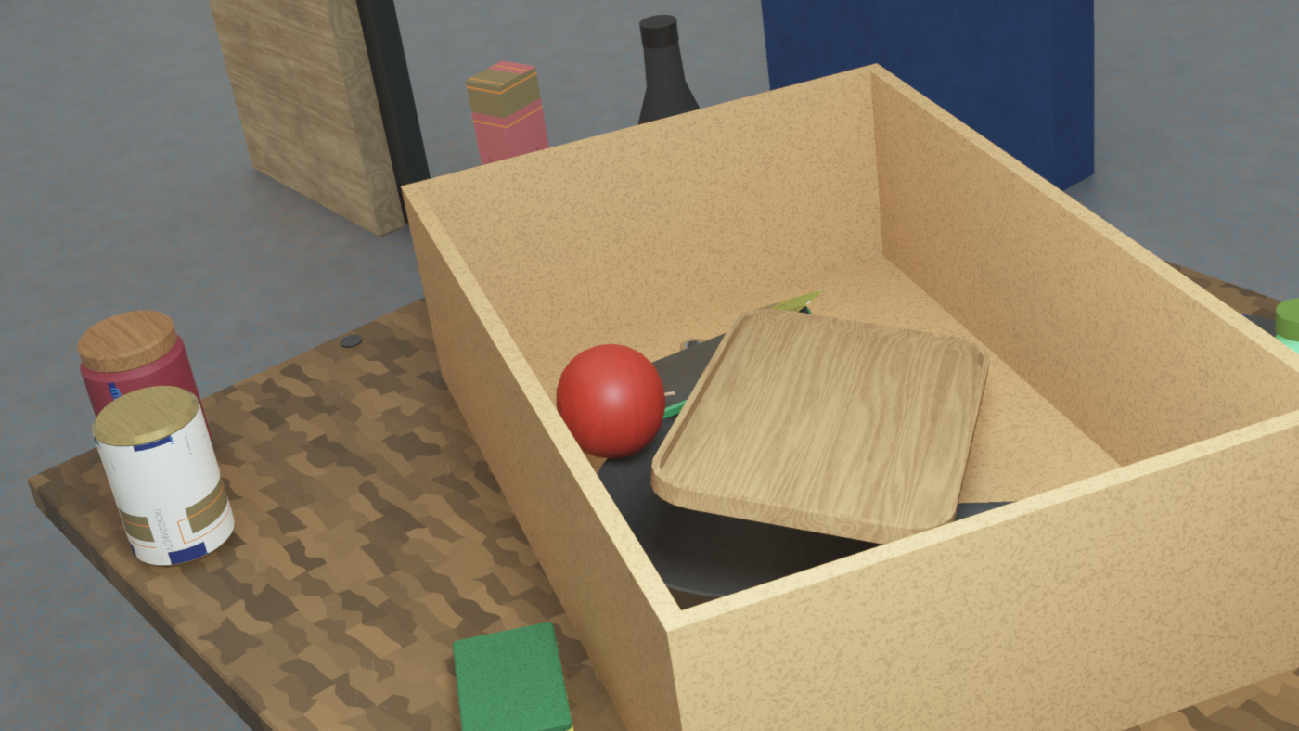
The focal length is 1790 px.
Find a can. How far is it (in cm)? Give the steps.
Location: (164, 475)
Edges: (136, 391), (193, 562)
Span in the image = √((193 - 136)² + (562 - 391)²) = 180 px
Physical span ≈ 12.6 cm
Depth = focal length × physical span / span in the image = 1790 × 12.6 / 180 = 125.3 cm
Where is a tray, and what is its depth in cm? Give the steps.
Location: (827, 427)
Edges: (688, 398), (969, 449)
Span in the image = √((969 - 688)² + (449 - 398)²) = 286 px
Physical span ≈ 17.9 cm
Depth = focal length × physical span / span in the image = 1790 × 17.9 / 286 = 112.0 cm
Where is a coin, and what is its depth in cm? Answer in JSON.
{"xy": [351, 340], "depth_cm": 151.8}
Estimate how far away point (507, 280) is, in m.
1.418
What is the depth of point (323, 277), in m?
3.428
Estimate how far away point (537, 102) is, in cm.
151.8
